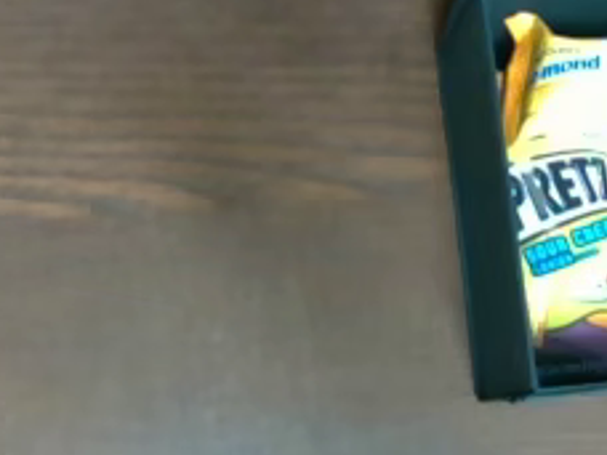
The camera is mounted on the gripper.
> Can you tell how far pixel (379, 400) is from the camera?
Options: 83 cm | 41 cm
41 cm
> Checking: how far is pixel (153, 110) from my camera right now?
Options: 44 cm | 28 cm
44 cm
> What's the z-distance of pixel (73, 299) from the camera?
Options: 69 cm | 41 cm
41 cm
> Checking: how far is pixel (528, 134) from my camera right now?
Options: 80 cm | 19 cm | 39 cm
39 cm
